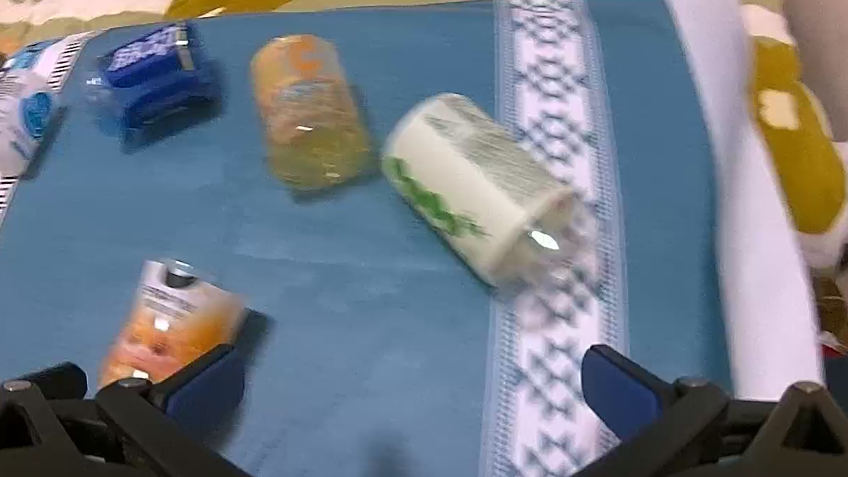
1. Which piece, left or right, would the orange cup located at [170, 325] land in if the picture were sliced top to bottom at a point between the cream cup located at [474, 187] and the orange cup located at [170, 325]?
left
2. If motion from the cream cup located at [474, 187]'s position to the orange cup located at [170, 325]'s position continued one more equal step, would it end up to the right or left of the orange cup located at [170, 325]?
left
